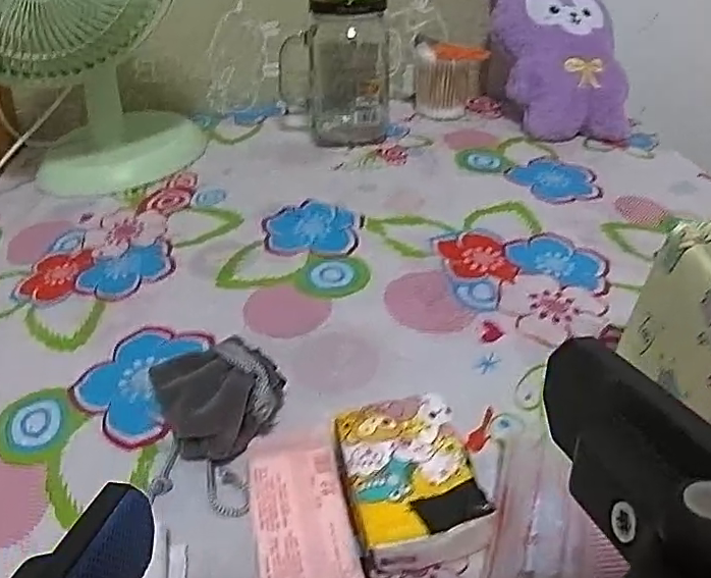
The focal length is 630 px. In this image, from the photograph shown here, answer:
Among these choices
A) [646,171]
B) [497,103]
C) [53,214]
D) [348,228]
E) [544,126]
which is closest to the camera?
[348,228]

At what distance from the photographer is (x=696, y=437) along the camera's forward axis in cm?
6.6

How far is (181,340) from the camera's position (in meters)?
0.353

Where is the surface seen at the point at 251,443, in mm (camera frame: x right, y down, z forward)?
(-49, 71, 282)

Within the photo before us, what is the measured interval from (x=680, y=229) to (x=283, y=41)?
0.522 m

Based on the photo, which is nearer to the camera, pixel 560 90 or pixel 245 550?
pixel 245 550

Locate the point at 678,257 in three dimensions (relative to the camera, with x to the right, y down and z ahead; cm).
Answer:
(13.8, -1.4, 24.3)

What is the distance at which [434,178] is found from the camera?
51.8cm

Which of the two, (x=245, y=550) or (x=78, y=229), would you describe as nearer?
(x=245, y=550)

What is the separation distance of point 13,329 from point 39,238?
12.6cm

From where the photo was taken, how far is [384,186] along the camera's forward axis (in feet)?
1.677

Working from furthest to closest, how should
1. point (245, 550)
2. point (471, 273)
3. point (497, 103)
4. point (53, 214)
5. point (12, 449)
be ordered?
point (497, 103) → point (53, 214) → point (471, 273) → point (12, 449) → point (245, 550)

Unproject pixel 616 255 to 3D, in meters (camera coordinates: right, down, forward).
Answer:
(0.184, -0.025, 0.417)

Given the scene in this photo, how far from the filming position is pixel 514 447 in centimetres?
26.3

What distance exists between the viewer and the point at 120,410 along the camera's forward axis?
30.6cm

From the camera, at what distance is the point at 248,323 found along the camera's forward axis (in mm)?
362

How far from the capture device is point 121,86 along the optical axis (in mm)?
645

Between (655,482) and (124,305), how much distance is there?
14.46 inches

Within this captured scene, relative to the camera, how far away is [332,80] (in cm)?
54.3

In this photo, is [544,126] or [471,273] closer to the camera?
[471,273]

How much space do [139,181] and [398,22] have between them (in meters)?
0.337

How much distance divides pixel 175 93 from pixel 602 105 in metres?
0.458

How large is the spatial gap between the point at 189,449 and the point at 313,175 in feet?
1.026
